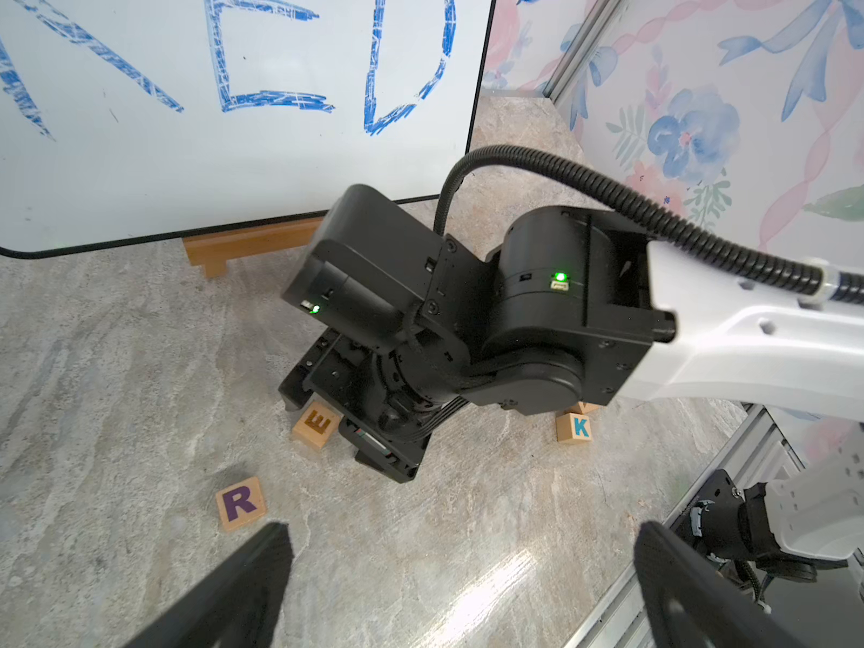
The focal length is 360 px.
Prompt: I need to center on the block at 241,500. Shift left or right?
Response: left

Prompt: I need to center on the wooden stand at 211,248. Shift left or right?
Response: left

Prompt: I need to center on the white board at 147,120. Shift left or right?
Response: left

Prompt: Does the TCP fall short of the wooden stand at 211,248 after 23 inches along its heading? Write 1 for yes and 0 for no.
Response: 0

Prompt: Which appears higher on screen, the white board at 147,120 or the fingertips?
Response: the white board at 147,120

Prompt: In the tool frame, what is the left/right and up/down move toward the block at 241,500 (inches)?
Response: left 6.8 inches, down 5.8 inches

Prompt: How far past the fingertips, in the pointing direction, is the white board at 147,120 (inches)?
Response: around 9.1 inches

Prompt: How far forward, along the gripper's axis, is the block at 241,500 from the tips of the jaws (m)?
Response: around 0.132 meters

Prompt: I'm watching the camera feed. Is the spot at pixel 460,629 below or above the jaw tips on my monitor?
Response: below

